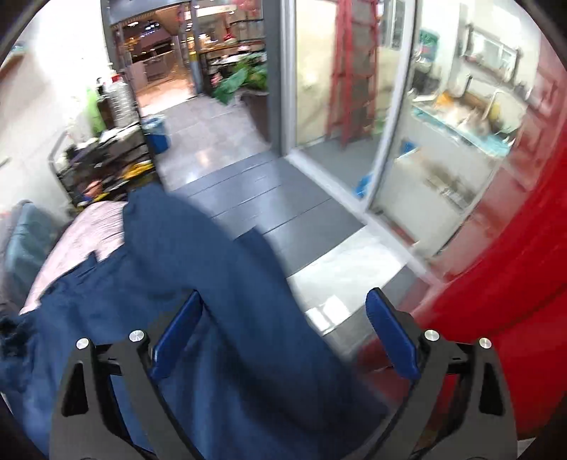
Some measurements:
Work out how far the point at (121, 117) is from the camera's viewpoint. (in m)
=> 0.46 m.
From the camera, how far is the grey tiled floor at (266, 198), in m?
=> 1.43 m.
Depth order question: does the point at (122, 171) come after the point at (277, 136) going away from the camera? True or false?
=> False.
Please tell me the depth of the point at (319, 88) as seen from the camera. (in m)
=> 1.36 m.
The point at (277, 136) to the grey tiled floor at (266, 198), how far, in m?
=> 0.56 m.
